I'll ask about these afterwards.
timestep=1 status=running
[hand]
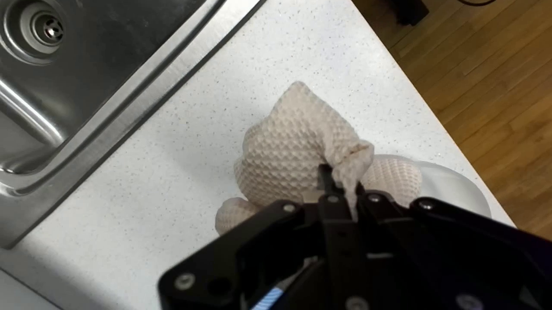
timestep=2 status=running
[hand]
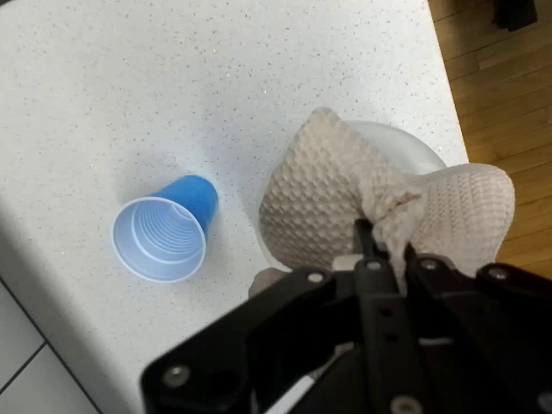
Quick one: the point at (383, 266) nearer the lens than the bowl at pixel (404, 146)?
yes

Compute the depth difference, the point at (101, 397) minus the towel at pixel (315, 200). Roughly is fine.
About 485 millimetres further away.

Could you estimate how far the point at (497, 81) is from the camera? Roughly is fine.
It's about 1147 millimetres away.

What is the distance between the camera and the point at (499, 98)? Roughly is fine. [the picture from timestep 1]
About 1227 millimetres from the camera.

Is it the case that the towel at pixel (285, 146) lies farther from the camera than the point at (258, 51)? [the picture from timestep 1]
no

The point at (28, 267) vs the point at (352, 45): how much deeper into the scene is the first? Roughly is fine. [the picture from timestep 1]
Around 83 millimetres deeper.

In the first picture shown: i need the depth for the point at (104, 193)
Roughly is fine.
Approximately 437 millimetres.

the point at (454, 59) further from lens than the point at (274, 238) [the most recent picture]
yes

